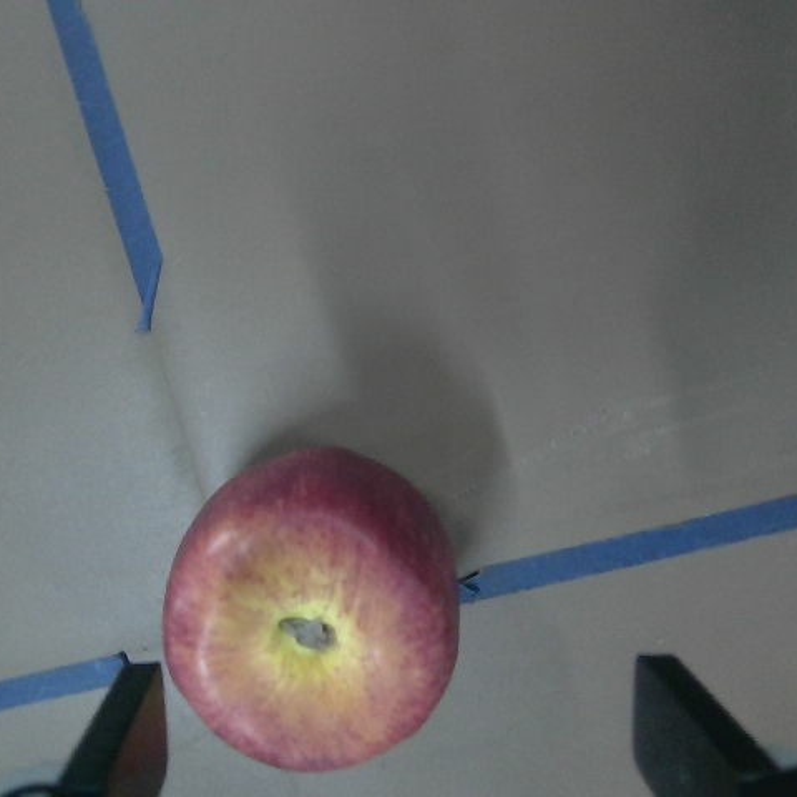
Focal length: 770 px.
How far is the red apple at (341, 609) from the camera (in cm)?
17.9
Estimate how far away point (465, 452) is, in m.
0.22
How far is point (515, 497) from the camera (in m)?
0.22
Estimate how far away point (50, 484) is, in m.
0.23
